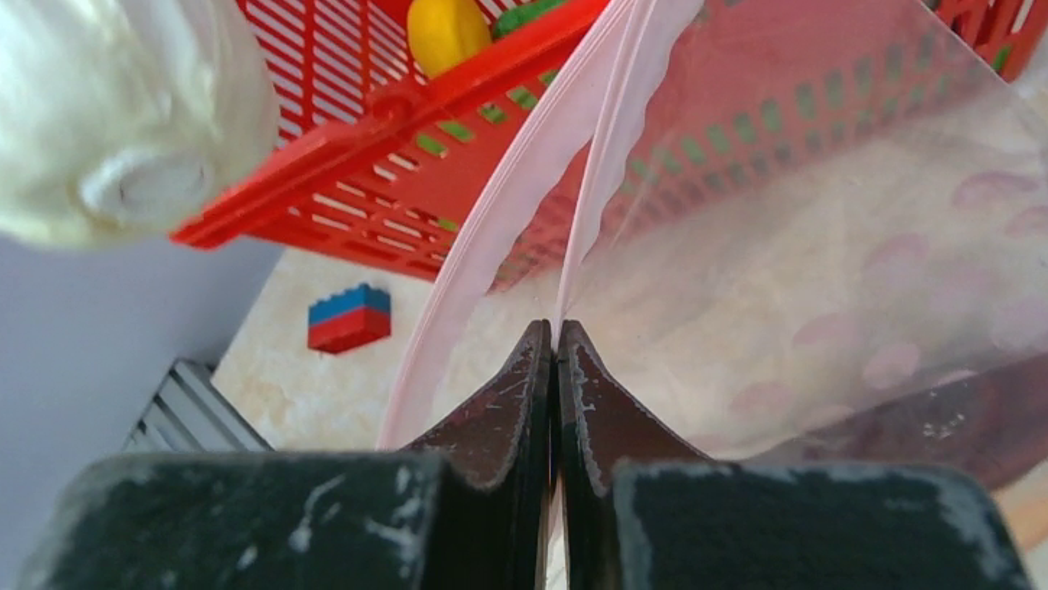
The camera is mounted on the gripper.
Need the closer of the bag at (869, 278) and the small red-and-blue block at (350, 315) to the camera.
The bag, it seems.

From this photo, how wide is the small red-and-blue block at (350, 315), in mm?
Close to 46mm.

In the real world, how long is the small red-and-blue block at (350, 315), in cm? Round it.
7cm end to end.

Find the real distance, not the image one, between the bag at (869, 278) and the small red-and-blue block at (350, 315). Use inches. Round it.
Roughly 15in in a straight line.

